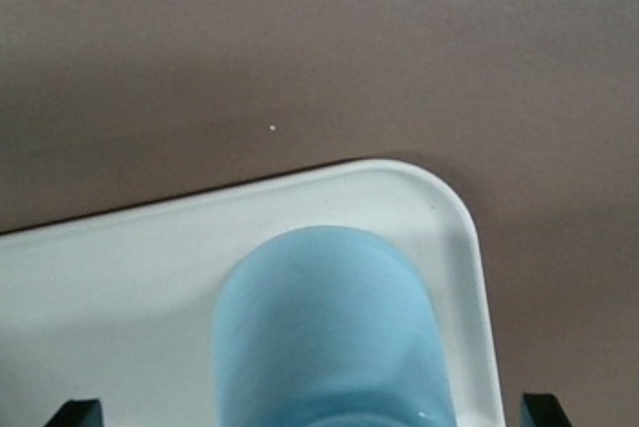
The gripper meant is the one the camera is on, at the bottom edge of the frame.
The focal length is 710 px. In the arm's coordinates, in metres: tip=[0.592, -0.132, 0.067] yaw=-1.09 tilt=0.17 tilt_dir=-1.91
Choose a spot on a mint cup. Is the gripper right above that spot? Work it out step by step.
Mint cup: pixel (336, 413)
Going straight down, the gripper lands at: (315, 410)
Offset right in the image: about 0.004 m
Offset up in the image: about 0.009 m
Image right, in the arm's axes = (cos(yaw), sin(yaw)) = (cos(-1.09), sin(-1.09)) = (0.462, -0.887)
Image up, in the arm's axes = (-sin(yaw), cos(yaw)) = (0.887, 0.462)
Move = offset right * image right + offset up * image up = 0.004 * (0.462, -0.887) + 0.009 * (0.887, 0.462) = (0.010, 0.001) m
Target = tip + move = (0.592, -0.132) + (0.010, 0.001) = (0.602, -0.131) m
Length of the move = sqrt(0.010^2 + 0.001^2) = 0.010 m
Lined up (within 0.02 m)? 0.010 < 0.02, so yes
